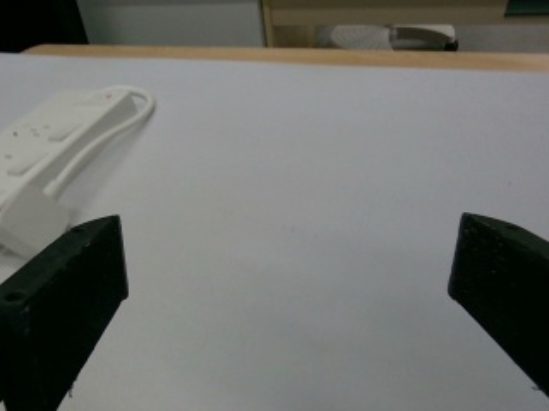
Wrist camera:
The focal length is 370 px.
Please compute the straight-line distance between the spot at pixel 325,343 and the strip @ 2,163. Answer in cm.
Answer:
26.6
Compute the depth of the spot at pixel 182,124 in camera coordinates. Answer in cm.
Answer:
33.6
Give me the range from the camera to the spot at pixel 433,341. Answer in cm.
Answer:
16.6
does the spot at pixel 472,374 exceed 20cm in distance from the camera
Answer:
No.
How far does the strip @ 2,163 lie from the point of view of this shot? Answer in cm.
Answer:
27.0
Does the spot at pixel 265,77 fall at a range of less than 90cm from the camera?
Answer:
Yes.
